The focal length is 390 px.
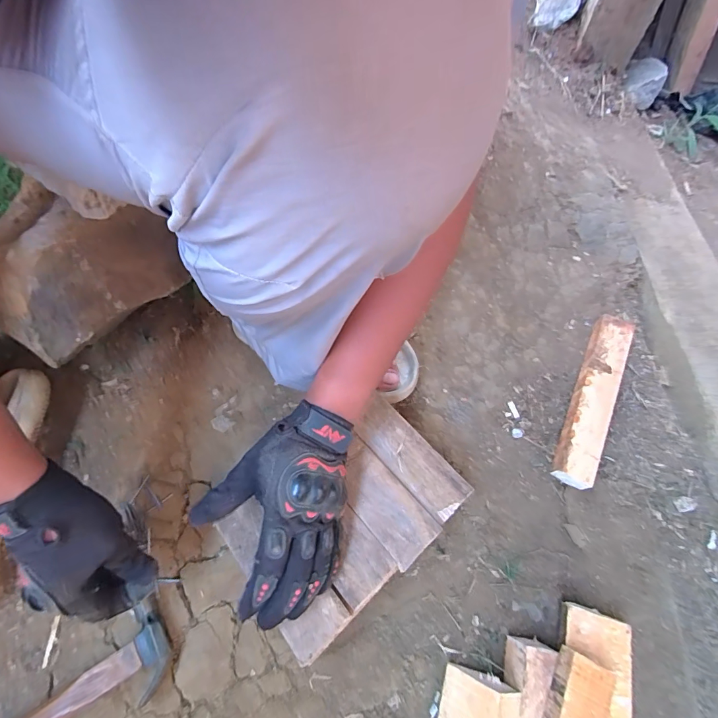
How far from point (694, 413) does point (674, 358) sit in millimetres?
82

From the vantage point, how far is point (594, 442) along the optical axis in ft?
1.721

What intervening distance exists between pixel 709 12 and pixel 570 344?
2.888ft

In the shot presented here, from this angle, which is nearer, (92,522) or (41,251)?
(92,522)

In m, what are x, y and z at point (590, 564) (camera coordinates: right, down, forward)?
(0.286, 0.255, 0.485)

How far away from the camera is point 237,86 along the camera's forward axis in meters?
0.114

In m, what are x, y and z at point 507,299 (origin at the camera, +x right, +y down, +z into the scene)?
(0.244, -0.097, 0.641)

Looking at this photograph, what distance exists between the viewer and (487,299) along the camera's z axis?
64.2 cm

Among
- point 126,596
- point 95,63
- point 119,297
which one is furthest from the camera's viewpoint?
point 119,297

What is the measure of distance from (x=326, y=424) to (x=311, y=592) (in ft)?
0.497

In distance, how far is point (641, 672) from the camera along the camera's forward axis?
0.433 metres

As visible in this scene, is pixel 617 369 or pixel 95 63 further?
pixel 617 369

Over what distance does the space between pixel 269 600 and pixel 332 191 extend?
340mm

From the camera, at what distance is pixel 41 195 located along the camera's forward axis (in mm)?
562

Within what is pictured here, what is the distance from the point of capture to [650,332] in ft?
2.036

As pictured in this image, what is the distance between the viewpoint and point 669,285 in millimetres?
614

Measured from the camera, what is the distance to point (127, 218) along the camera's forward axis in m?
0.496

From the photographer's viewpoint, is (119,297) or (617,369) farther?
(617,369)

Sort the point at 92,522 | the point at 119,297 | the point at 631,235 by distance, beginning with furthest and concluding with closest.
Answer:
the point at 631,235 > the point at 119,297 > the point at 92,522

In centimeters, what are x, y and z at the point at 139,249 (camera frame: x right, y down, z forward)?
(-28.9, -14.5, 51.5)

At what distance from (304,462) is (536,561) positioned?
34.5cm

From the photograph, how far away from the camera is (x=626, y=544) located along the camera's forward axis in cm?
49.3

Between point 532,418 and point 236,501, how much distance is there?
1.425ft
